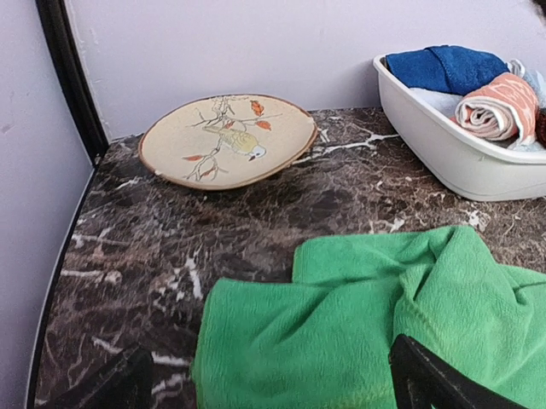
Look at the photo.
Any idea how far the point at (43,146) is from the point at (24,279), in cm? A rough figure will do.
Approximately 16 cm
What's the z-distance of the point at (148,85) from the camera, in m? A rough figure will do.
Approximately 0.37 m
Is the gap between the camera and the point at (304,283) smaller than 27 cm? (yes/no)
Yes
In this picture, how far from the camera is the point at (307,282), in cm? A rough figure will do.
Approximately 19 cm
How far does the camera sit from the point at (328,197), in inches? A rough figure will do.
Approximately 11 in
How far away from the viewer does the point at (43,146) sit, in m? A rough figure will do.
Approximately 0.28 m
